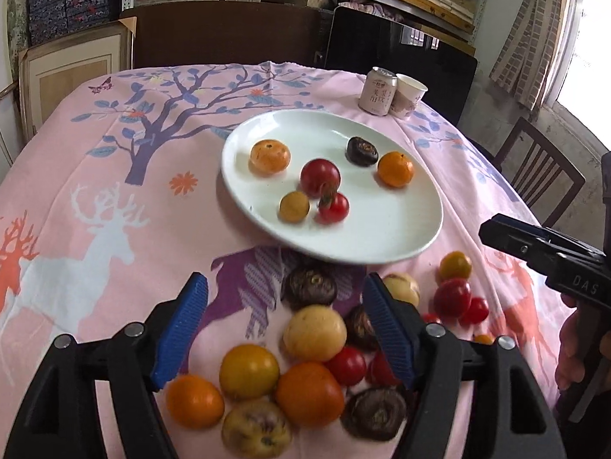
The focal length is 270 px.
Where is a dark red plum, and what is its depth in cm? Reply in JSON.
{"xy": [319, 177], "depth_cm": 26.2}
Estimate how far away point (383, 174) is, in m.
0.314
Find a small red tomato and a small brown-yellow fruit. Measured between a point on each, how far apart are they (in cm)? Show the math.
Small red tomato: pixel (334, 208), depth ≈ 24.7 cm
Small brown-yellow fruit: pixel (294, 206), depth ≈ 24.2 cm
Gap in the image plane ≈ 3.8 cm
Depth gap = 24.7 - 24.2 = 0.5 cm
Distance = √(gap in the image plane² + depth gap²) = √(3.8² + 0.5²) = 3.8 cm
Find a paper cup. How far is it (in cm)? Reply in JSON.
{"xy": [407, 101], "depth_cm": 47.6}
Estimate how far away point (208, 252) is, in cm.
22.6
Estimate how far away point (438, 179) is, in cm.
37.1
